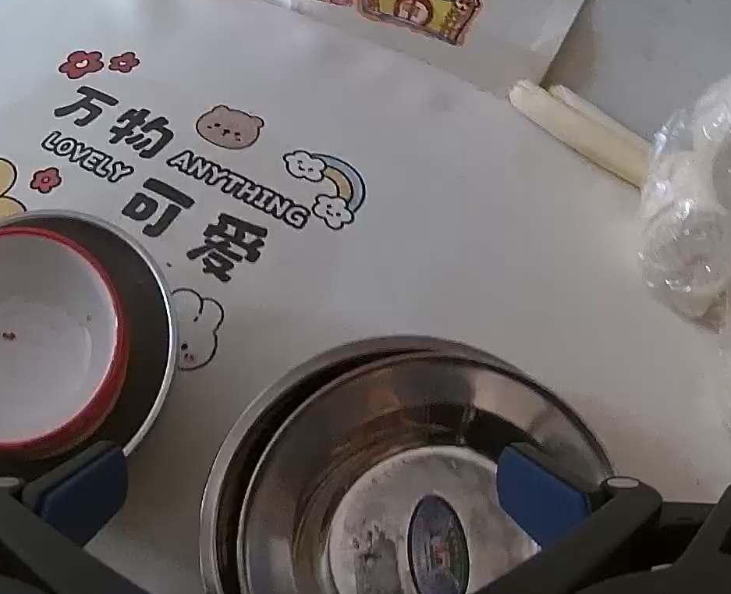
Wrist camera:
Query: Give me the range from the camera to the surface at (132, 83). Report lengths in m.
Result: 0.340 metres
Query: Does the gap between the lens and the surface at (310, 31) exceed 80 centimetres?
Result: nope
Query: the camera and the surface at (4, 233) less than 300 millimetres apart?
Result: yep
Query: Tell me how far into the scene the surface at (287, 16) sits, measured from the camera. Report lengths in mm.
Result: 397 millimetres
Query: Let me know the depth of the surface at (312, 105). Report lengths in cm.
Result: 35.2 centimetres
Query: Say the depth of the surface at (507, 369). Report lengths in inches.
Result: 9.7 inches
